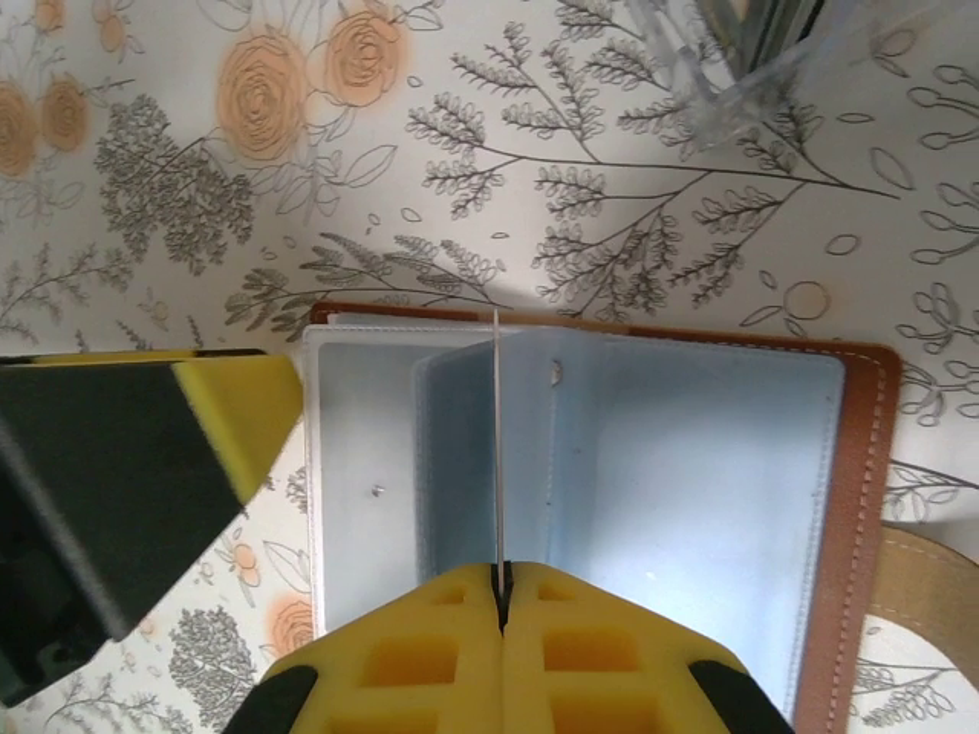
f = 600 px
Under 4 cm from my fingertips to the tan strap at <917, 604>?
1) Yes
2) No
2) No
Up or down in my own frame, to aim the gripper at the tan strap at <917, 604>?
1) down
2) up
1) down
